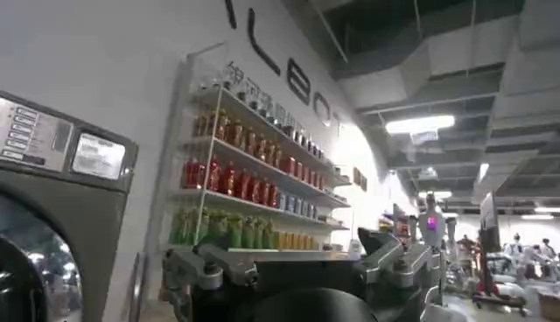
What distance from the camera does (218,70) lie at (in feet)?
6.925

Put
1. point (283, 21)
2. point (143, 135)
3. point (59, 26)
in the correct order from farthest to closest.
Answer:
point (283, 21), point (143, 135), point (59, 26)

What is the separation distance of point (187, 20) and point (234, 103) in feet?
2.446

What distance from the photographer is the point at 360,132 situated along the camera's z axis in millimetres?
5868

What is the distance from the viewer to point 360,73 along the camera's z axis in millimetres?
4579

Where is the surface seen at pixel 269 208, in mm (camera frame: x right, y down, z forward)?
(-104, 321, 2228)

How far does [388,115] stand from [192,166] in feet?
17.425

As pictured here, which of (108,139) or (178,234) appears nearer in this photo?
(108,139)

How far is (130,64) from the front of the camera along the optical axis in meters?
1.670

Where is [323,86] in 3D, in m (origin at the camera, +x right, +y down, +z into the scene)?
(0.589, -1.192, 4.293)

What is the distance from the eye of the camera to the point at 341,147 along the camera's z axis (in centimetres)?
488.0

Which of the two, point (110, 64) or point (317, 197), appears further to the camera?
point (317, 197)

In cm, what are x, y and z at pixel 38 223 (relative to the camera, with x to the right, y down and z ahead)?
(-46.4, 10.7, 54.1)

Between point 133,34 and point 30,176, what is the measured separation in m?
1.460

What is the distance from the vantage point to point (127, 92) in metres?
1.646

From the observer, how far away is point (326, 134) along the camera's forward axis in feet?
14.313

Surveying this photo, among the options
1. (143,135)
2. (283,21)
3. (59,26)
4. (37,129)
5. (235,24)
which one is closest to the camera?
(37,129)

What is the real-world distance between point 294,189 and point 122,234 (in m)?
1.758

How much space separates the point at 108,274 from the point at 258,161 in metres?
1.466

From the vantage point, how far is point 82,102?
4.740 ft

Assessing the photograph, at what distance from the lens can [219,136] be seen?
182.2cm

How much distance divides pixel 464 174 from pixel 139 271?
7.757m
